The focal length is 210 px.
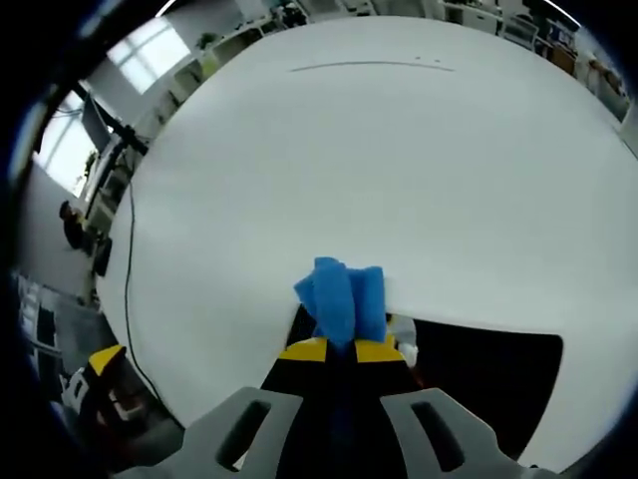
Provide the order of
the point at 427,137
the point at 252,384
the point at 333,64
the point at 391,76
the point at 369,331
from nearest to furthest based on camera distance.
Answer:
the point at 369,331, the point at 252,384, the point at 427,137, the point at 391,76, the point at 333,64

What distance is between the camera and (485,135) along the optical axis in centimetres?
17.2

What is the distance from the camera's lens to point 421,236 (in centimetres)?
15.8

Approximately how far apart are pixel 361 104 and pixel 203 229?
0.832 ft

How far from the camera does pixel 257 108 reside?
28.8cm

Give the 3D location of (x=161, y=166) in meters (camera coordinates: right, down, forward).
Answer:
(-0.379, -0.176, 0.335)

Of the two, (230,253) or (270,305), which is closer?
(270,305)

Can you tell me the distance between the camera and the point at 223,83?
0.42 meters

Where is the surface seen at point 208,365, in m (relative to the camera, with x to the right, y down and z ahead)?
(-0.126, 0.126, 0.164)

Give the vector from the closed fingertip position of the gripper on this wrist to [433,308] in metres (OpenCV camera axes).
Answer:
(0.064, -0.008, 0.009)

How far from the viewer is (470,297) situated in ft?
0.43

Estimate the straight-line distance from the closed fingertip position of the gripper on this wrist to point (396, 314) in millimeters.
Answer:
39

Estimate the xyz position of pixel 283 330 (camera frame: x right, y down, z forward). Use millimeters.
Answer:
(-39, 71, 160)

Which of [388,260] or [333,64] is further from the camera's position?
[333,64]

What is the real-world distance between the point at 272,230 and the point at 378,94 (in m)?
0.23

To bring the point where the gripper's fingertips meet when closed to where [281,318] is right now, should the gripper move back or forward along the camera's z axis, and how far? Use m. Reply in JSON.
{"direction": "forward", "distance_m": 0.036}

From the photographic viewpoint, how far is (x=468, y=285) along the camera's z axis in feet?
0.45

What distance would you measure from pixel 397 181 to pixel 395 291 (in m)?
0.10

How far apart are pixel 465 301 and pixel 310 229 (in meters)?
0.14

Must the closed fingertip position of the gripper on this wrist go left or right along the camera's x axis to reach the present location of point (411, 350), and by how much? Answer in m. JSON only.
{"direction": "right", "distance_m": 0.041}

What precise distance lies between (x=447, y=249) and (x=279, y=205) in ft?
0.52

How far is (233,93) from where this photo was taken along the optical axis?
356 mm

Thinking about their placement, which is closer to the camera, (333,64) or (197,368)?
(197,368)

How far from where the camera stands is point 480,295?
130 mm

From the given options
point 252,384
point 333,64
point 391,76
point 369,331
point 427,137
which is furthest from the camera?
point 333,64

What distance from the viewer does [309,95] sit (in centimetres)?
26.3

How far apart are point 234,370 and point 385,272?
0.539ft
